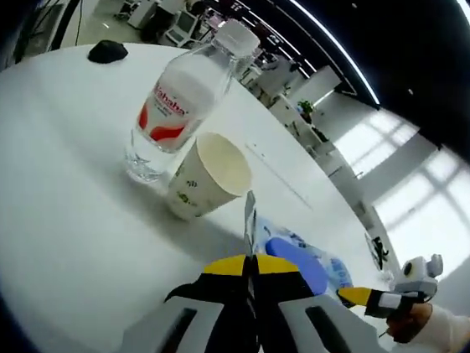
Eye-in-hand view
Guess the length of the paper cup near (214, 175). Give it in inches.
roughly 3.6 in
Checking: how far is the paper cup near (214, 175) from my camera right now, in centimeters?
roughly 13.9 cm
